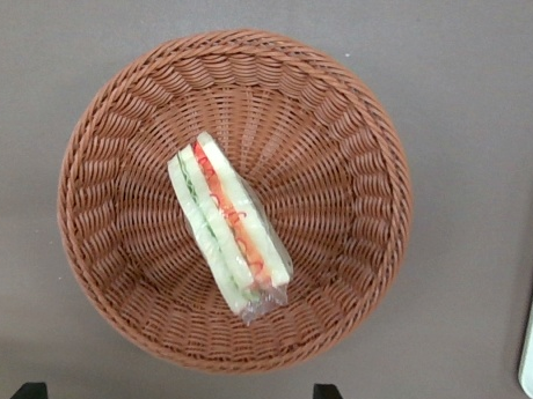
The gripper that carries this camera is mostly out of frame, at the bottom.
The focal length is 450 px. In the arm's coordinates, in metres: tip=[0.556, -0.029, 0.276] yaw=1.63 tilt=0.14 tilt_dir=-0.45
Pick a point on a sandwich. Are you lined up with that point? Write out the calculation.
Sandwich: at (227, 227)
Where the gripper would land: (215, 251)
Gap right in the picture ≈ 0.009 m
Gap up in the picture ≈ 0.016 m
Picture right, in the arm's axes = (cos(yaw), sin(yaw)) = (cos(1.63), sin(1.63)) = (-0.059, 0.998)
Picture up, in the arm's axes = (-sin(yaw), cos(yaw)) = (-0.998, -0.059)
Move = gap right · picture right + gap up · picture up = 0.009 · (-0.059, 0.998) + 0.016 · (-0.998, -0.059) = (-0.016, 0.008) m
New position = tip + move = (0.556, -0.029) + (-0.016, 0.008) = (0.540, -0.021) m
Length of the move = √((-0.016)² + 0.008²) = 0.018 m
Lined up (within 0.02 m)? 0.018 < 0.02, so yes
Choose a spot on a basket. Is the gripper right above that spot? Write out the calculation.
Basket: at (122, 137)
Where the gripper would land: (215, 251)
Gap right in the picture ≈ -0.086 m
Gap up in the picture ≈ 0.078 m
Picture right, in the arm's axes = (cos(yaw), sin(yaw)) = (cos(1.63), sin(1.63)) = (-0.059, 0.998)
Picture up, in the arm's axes = (-sin(yaw), cos(yaw)) = (-0.998, -0.059)
Move = gap right · picture right + gap up · picture up = -0.086 · (-0.059, 0.998) + 0.078 · (-0.998, -0.059) = (-0.073, -0.090) m
New position = tip + move = (0.556, -0.029) + (-0.073, -0.090) = (0.483, -0.119) m
Length of the move = √((-0.073)² + (-0.090)²) = 0.116 m
Lined up (within 0.02 m)? 0.116 ≥ 0.02, so no
